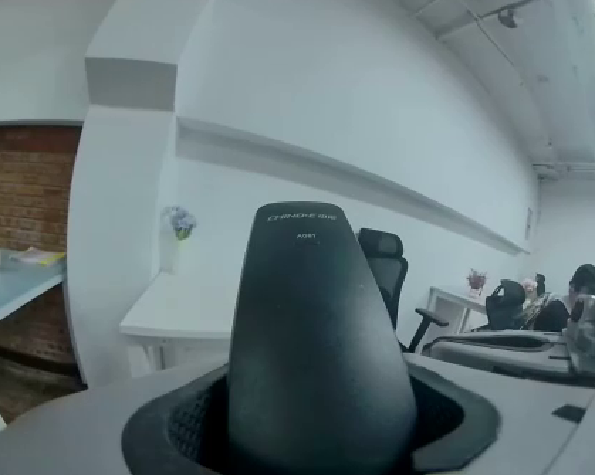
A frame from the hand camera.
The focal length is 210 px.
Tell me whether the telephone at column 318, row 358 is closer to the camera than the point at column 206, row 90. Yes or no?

yes

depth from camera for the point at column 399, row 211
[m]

1.519 m

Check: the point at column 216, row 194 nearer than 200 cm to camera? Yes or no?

yes

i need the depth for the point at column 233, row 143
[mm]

1064 mm

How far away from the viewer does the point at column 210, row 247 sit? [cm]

107.5 cm

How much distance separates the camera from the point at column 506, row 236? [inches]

81.8 in

